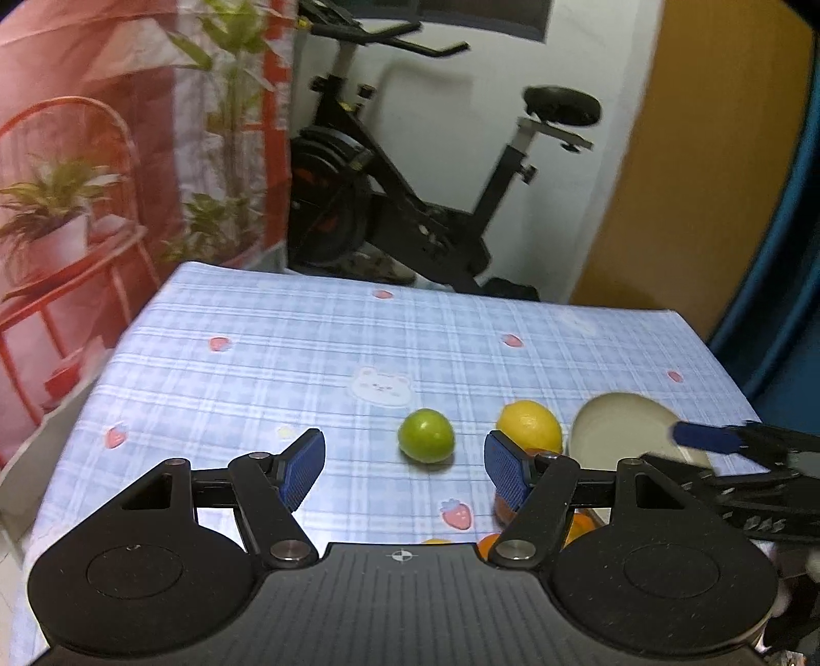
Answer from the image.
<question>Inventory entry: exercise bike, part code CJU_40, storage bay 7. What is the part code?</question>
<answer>It is CJU_40.</answer>
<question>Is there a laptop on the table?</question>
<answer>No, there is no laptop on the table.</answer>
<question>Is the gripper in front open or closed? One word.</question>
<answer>Open</answer>
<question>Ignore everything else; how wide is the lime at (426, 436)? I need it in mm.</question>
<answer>48 mm</answer>
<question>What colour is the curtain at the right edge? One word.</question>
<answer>Blue</answer>
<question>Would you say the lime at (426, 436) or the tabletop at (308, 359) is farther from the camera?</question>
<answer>the tabletop</answer>
